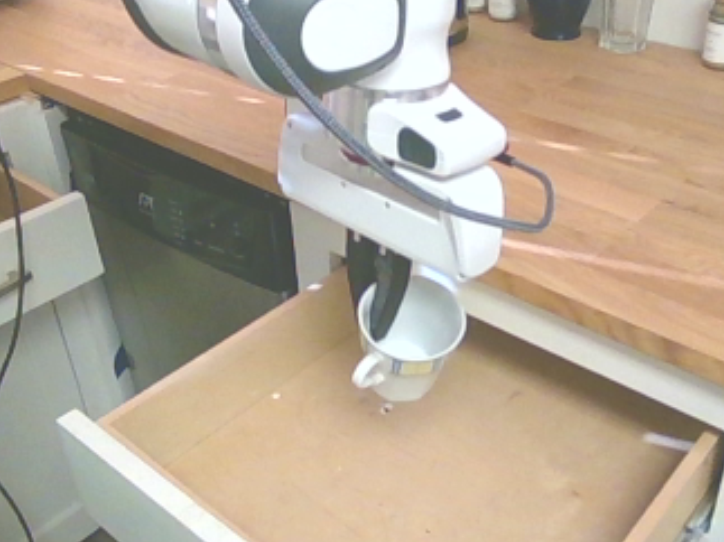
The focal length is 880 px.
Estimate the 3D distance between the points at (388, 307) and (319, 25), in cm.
26.2
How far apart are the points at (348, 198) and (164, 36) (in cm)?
17.5
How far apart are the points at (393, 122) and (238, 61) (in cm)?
11.4
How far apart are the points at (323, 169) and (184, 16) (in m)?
0.175
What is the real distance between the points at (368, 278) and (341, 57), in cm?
22.1
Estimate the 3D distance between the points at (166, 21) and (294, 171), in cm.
17.6
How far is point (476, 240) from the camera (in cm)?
58.3
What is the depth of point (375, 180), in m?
0.631
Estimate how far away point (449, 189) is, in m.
0.571
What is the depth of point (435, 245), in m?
0.606
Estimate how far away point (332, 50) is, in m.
0.497
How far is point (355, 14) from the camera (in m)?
0.497
